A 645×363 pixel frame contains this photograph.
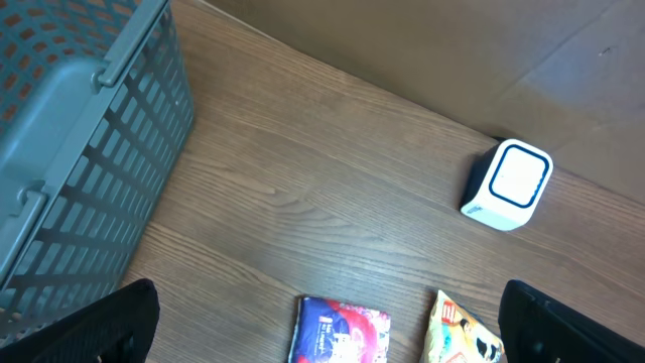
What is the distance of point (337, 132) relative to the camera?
1.856ft

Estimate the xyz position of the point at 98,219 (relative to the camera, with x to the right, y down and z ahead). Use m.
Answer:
(-0.223, 0.037, 0.321)

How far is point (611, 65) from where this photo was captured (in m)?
0.390

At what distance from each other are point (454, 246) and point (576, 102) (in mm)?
272

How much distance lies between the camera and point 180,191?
0.507 metres

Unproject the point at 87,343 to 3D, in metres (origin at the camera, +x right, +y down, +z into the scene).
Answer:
(-0.046, 0.031, 0.063)

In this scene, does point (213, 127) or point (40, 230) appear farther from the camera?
point (213, 127)

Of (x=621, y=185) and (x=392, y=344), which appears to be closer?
(x=392, y=344)

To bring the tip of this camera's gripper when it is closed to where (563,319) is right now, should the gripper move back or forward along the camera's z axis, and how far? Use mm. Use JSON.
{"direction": "back", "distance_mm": 27}

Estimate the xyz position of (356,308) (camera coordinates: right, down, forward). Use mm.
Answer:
(45, 174, 451)

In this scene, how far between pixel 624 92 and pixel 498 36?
6.87 inches

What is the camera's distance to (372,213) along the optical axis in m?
0.532

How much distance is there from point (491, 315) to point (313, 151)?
0.474m

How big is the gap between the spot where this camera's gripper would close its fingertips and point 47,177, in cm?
23.8

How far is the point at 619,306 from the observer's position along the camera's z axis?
0.537m

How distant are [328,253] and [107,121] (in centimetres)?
33.8

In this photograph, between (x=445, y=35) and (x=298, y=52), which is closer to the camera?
(x=445, y=35)

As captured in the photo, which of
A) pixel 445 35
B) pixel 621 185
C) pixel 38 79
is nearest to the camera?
pixel 445 35

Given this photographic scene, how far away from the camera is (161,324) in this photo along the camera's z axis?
8.7cm

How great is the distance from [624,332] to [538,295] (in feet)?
2.173

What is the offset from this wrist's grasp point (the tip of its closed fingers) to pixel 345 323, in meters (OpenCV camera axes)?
(0.029, 0.150, 0.330)

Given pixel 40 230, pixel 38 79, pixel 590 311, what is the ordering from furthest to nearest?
1. pixel 590 311
2. pixel 38 79
3. pixel 40 230

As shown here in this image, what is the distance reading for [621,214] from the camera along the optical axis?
58.7cm

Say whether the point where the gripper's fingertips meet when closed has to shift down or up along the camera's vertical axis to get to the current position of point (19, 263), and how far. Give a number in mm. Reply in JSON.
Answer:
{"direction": "down", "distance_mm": 23}

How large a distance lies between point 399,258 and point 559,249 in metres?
0.286

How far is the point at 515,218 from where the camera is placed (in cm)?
49.5

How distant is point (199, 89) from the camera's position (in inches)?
22.00
